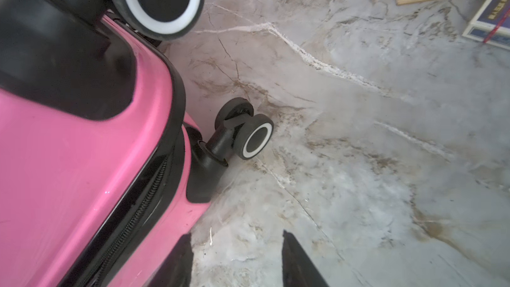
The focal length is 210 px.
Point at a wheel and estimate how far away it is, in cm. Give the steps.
Pixel: (252, 138)
Endpoints: (238, 155), (267, 117)
Apparent size = sqrt((267 - 238)^2 + (155 - 117)^2) = 48 px
Physical size: about 5.1 cm
Distance = focal length * physical size / apparent size = 210 * 5.1 / 48 = 22.3 cm
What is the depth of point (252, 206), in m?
0.25
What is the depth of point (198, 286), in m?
0.24
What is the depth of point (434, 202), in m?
0.18
